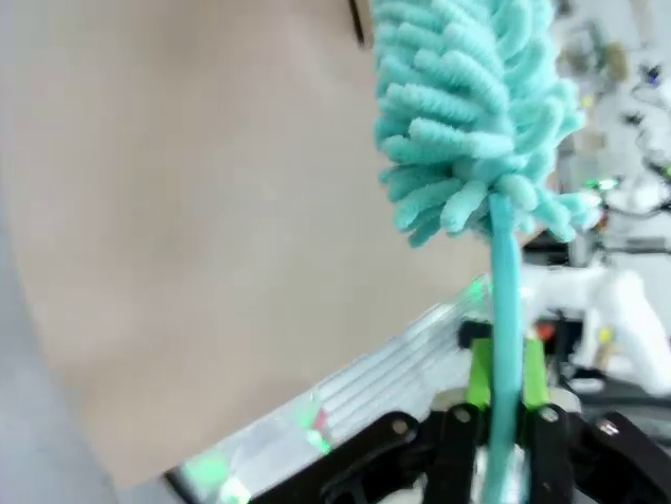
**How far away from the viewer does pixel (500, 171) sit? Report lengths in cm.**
13.0 cm

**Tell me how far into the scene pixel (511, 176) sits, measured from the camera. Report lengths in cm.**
12.7 cm

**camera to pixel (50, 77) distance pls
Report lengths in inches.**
9.1 in

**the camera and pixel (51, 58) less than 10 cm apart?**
no

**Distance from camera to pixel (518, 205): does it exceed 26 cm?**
no

